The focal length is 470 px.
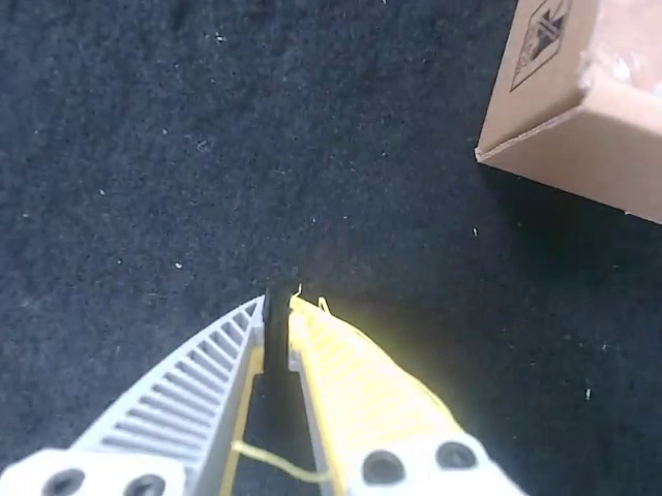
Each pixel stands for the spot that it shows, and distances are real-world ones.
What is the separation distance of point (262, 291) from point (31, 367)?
6.6 cm

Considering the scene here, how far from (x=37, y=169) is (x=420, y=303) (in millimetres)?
114

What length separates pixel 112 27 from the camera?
136 mm

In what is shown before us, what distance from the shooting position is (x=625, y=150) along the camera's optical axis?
0.105 m

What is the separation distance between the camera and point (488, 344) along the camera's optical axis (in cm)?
13.5

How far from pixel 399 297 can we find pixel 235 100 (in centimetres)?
7.4

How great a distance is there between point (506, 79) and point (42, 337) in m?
0.148

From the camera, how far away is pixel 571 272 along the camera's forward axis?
13.8cm

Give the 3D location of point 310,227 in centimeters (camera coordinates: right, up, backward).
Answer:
(-0.2, 0.4, -13.5)

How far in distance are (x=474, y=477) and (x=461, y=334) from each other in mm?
66

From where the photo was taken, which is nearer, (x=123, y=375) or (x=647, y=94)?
(x=647, y=94)

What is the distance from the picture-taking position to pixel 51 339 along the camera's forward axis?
0.130 meters

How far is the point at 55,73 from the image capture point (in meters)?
0.134

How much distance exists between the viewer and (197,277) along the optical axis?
0.434 feet

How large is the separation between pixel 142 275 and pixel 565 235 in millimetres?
122

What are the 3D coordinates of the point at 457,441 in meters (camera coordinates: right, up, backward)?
(0.023, -0.033, -0.078)

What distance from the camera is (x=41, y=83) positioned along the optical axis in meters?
0.134

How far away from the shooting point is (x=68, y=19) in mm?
137

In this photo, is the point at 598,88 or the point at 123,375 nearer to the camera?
the point at 598,88

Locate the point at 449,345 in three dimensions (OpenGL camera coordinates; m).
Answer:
(0.037, -0.030, -0.134)

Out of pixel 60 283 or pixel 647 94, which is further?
pixel 60 283
